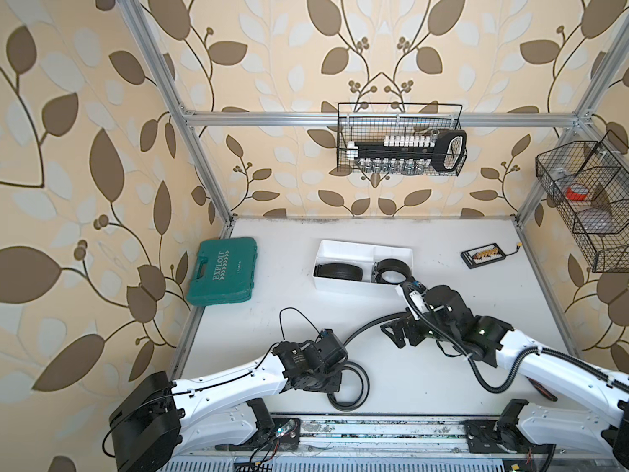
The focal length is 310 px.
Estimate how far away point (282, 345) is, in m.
0.62
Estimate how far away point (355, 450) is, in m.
0.74
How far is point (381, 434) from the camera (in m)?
0.76
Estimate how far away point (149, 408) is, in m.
0.47
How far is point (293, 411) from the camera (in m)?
0.80
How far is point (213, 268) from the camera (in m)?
1.02
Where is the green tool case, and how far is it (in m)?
(225, 273), 1.002 m
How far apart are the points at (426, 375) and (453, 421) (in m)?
0.12
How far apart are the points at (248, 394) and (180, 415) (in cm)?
10.6
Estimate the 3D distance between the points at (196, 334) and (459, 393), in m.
0.78
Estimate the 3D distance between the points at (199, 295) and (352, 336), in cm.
49.2
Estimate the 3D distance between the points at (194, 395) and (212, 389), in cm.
2.5
